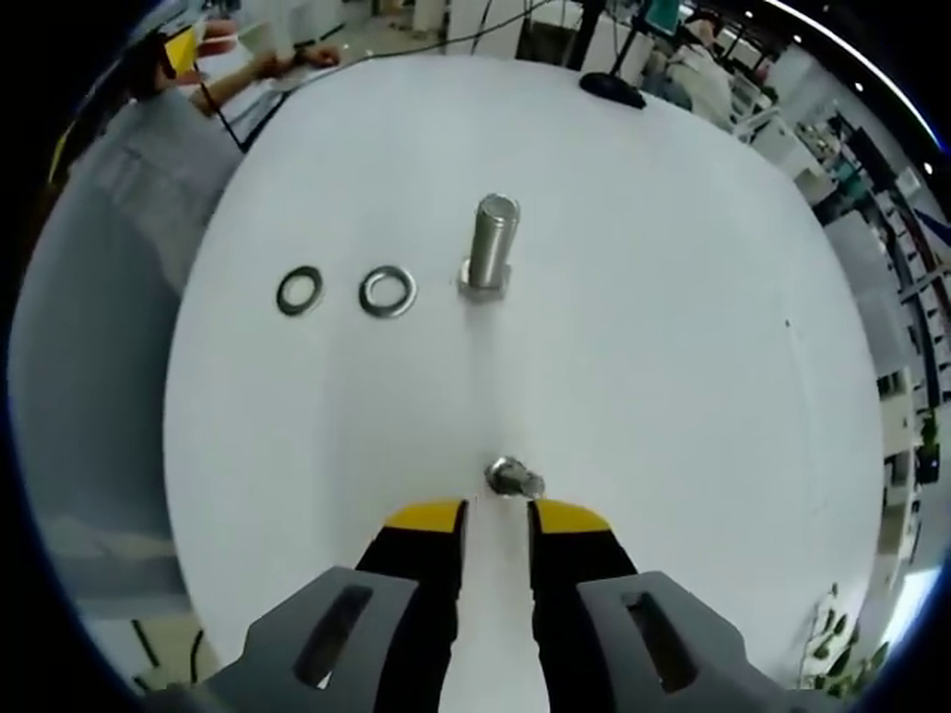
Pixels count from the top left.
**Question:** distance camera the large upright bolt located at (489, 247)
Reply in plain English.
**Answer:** 14.4 cm or so.

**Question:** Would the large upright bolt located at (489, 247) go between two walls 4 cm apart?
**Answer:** Yes

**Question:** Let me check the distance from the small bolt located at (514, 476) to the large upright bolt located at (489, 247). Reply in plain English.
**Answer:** ~11.4 cm

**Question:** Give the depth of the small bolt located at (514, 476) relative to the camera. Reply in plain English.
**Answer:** About 15.2 cm from the camera.

